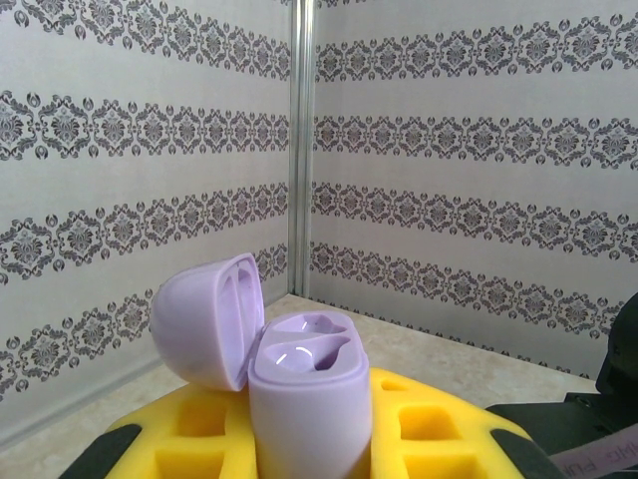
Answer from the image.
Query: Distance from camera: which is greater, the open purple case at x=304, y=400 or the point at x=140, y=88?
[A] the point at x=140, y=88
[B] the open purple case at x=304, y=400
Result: [A] the point at x=140, y=88
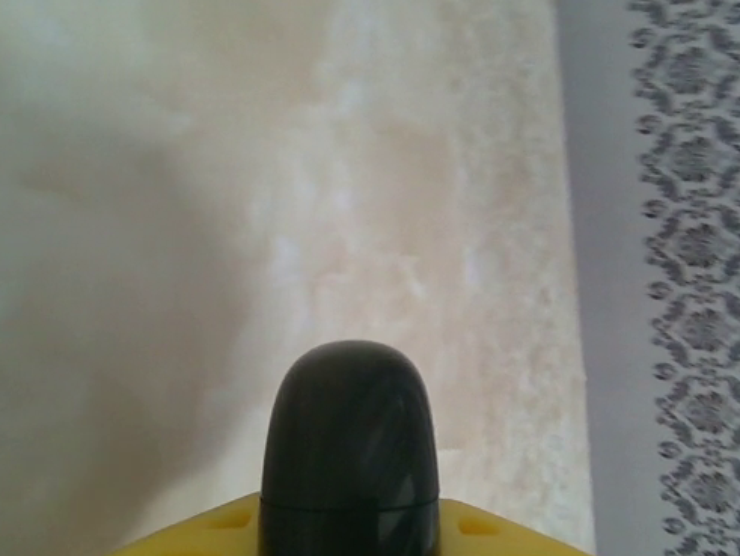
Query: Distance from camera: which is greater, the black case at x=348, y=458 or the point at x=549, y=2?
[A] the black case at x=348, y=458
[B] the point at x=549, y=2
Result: [B] the point at x=549, y=2
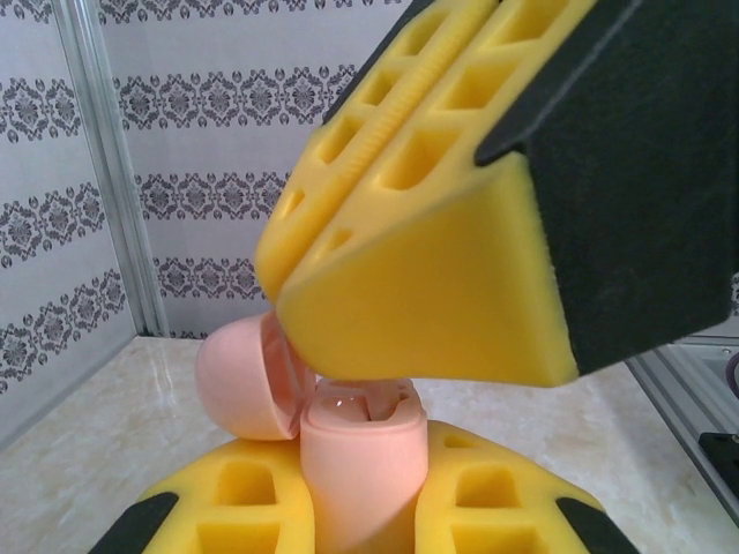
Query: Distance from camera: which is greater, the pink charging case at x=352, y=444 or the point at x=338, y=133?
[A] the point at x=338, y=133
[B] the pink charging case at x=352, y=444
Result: [A] the point at x=338, y=133
